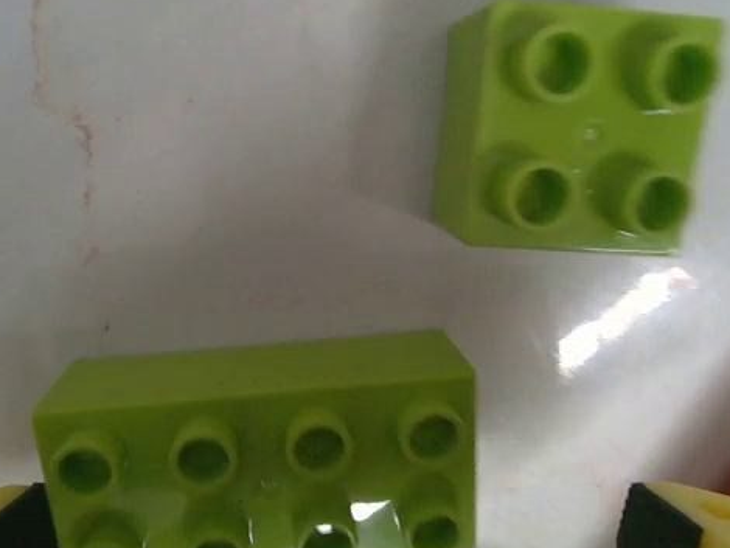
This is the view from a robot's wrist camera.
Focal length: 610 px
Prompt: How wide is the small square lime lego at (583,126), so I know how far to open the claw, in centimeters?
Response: Roughly 3.5 centimeters.

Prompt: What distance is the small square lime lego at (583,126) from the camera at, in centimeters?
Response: Close to 7.9 centimeters.

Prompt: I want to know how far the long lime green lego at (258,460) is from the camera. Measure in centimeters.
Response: 8.7 centimeters.

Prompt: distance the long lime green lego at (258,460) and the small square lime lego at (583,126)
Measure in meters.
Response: Around 0.063 meters, point to point.

